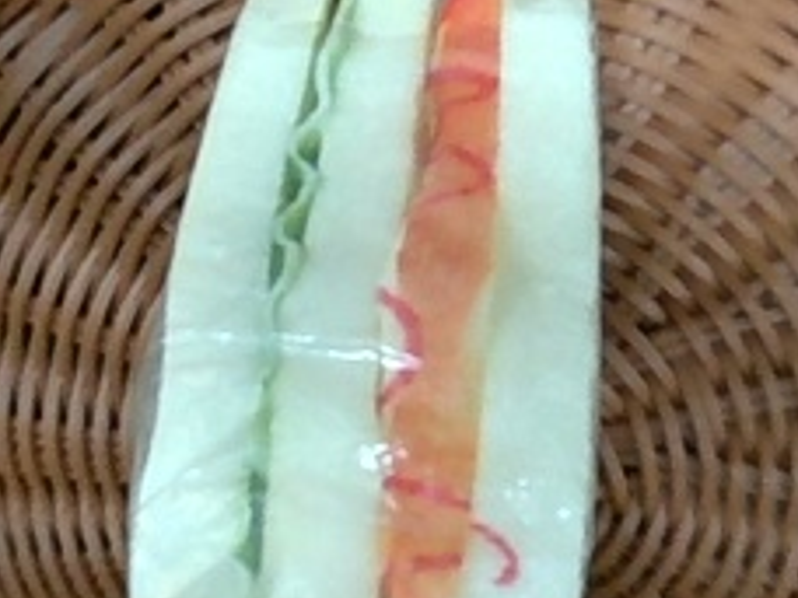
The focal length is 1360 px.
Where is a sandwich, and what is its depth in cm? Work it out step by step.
Pixel: (365, 543)
Endpoints: (132, 541), (587, 562)
Apparent size = √((587 − 132)² + (562 − 541)²) = 455 px
Real size ≈ 4.9 cm
Depth = focal length × real size / apparent size = 1360 × 4.9 / 455 = 14.6 cm
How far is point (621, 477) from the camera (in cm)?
23.9
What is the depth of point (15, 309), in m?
0.24
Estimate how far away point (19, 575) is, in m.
0.26
